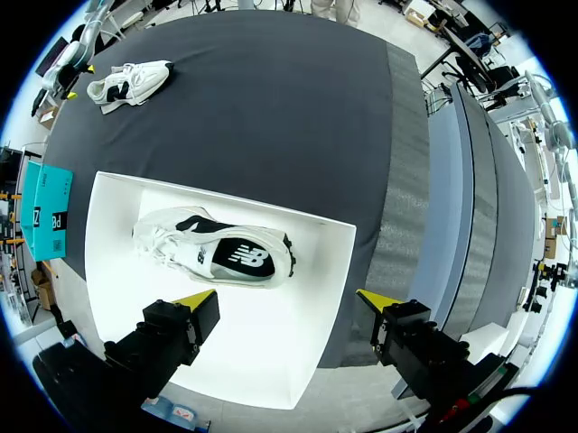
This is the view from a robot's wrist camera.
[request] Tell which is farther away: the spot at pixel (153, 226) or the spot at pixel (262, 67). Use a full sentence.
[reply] Of the spot at pixel (153, 226) and the spot at pixel (262, 67), the one sitting further away is the spot at pixel (262, 67).
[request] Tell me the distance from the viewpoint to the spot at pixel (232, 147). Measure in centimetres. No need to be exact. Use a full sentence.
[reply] The camera is separated from the spot at pixel (232, 147) by 32 cm.
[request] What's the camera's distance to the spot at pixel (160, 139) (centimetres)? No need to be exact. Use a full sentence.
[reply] Looking through the camera, the spot at pixel (160, 139) is about 31 cm away.
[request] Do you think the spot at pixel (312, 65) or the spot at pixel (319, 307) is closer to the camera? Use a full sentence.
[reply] Comparing the spot at pixel (312, 65) with the spot at pixel (319, 307), the nearer to the camera is the spot at pixel (319, 307).
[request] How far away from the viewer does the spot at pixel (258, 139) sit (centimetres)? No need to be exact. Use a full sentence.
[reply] The z-distance from the camera to the spot at pixel (258, 139) is 33 cm.
